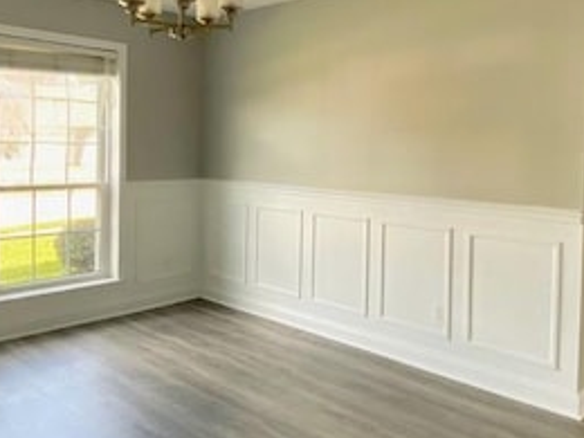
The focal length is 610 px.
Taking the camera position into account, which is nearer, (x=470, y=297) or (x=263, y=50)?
(x=470, y=297)

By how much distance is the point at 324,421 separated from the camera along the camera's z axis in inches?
126

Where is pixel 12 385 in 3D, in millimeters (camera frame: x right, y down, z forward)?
(-1587, 929, 3641)

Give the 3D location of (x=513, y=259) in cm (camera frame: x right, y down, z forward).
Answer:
(127, 22, 344)

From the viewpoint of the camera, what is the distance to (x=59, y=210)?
479cm

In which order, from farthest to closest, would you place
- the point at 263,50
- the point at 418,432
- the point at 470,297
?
the point at 263,50
the point at 470,297
the point at 418,432

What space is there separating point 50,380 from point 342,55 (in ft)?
9.21

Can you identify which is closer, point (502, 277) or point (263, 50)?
point (502, 277)

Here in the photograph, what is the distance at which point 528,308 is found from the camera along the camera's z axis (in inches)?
134

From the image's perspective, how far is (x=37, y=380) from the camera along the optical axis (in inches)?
146

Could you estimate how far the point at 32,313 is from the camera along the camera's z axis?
4.57m

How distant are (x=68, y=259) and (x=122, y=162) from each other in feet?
2.81

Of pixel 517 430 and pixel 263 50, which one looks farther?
pixel 263 50

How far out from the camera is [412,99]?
3.84m

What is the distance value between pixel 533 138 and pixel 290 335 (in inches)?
87.9

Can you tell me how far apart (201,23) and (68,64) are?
2294 mm

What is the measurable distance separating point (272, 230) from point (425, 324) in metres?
1.53

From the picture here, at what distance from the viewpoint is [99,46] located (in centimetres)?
466

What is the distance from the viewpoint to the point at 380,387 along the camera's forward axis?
3611 millimetres

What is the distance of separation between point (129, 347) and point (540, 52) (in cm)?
323

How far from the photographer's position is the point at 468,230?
143 inches

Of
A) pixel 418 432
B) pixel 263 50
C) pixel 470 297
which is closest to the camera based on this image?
pixel 418 432

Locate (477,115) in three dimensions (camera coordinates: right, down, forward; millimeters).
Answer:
(1107, -625, 3521)
